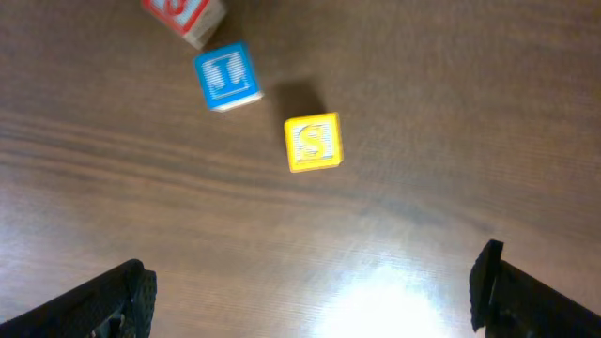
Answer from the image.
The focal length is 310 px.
**Coming at the yellow-faced cube @ (314, 141) from the same side as the blue cube @ (223, 65): is that the left or right in the camera image? Answer in JSON.**
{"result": "left"}

**To push the yellow-faced cube @ (314, 141) closer to the blue cube @ (223, 65), which way in the camera image should the gripper shove it, right or left? Answer in JSON.**
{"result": "left"}

